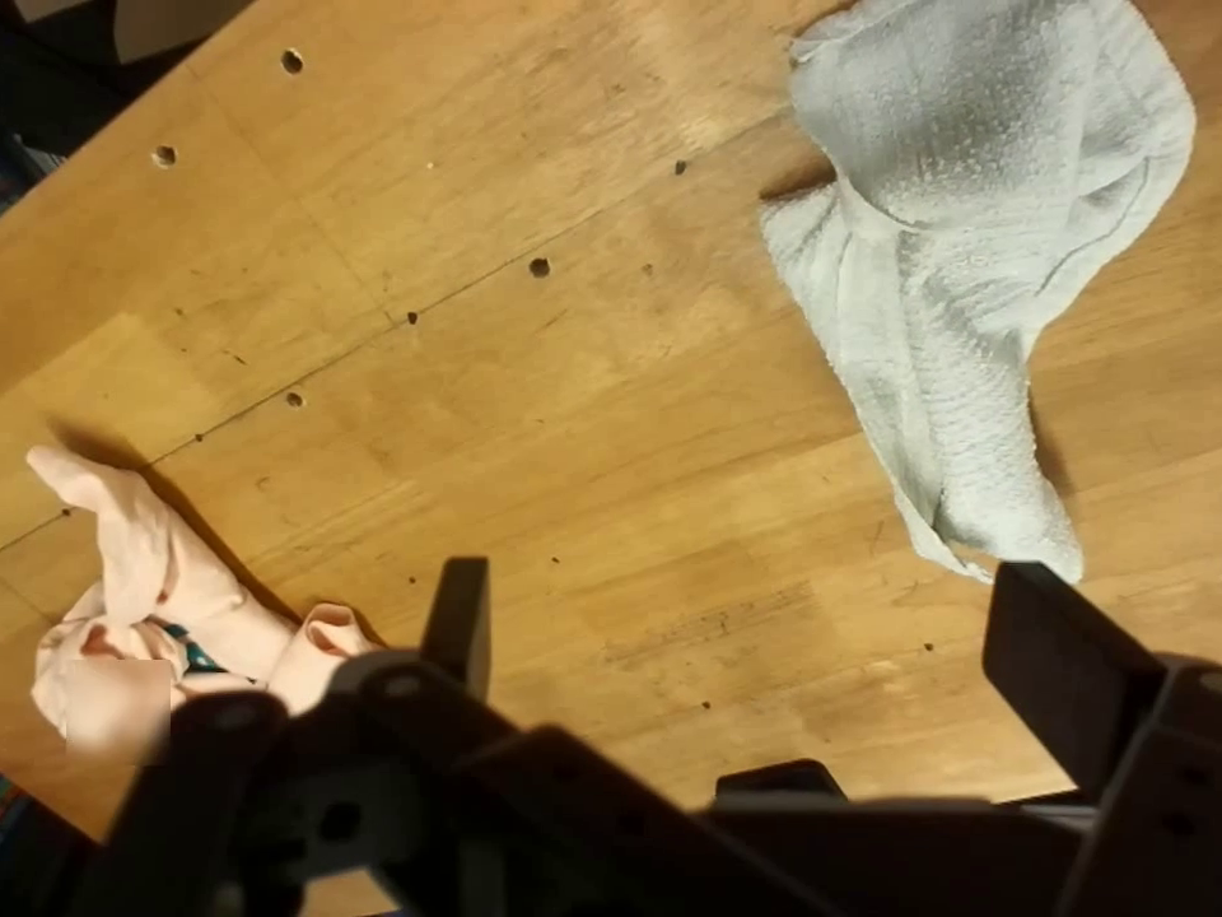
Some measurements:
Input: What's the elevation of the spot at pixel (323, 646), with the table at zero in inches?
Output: 0.8 inches.
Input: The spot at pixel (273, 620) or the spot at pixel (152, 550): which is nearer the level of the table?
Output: The spot at pixel (273, 620).
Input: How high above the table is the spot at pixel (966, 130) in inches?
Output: 0.6 inches.
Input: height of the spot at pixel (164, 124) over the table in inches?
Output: 0.0 inches.
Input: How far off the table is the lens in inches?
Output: 14.9 inches.
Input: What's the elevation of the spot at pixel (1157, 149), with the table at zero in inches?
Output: 0.7 inches.
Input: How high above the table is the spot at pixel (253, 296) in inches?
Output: 0.0 inches.
